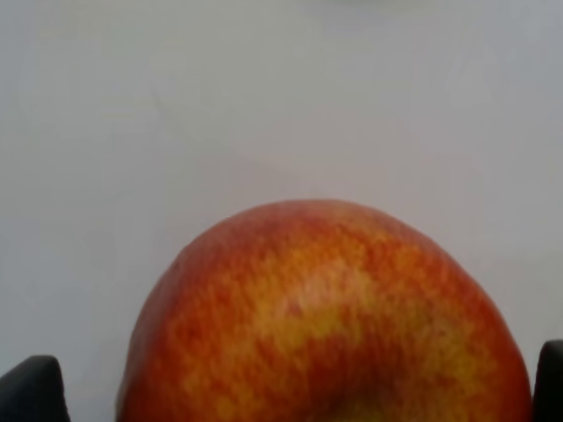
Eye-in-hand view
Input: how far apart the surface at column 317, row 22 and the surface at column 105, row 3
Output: 5.1 cm.
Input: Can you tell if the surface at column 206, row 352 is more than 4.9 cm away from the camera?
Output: Yep.
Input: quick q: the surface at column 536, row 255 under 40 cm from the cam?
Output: Yep.
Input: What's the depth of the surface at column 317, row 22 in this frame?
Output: 14.9 cm.
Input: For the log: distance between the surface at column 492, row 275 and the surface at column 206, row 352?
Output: 10.1 cm.
